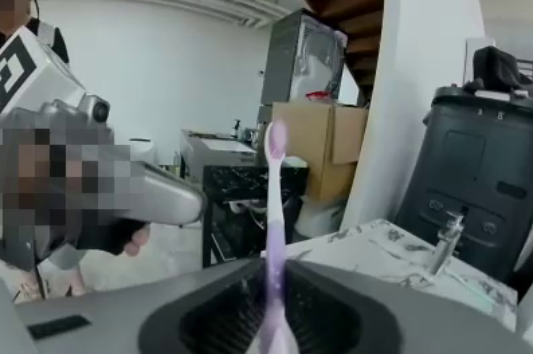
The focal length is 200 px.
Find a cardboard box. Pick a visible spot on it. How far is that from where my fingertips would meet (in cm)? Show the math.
Where the fingertips would meet: pixel (268, 258), depth ≈ 10.7 cm
Cardboard box: pixel (324, 134), depth ≈ 89.6 cm
Forward = object depth − fingertip depth = 89.6 − 10.7 = 78.9 cm
Right of the fingertips ≈ 20.4 cm
Down from the fingertips ≈ -18.5 cm
Straight-line distance = √(forward² + right² + down²) = √(78.9² + 20.4² + (-18.5)²) = 83.6 cm
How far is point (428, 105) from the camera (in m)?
1.057
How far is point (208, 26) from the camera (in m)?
2.681
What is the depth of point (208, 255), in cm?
83.4
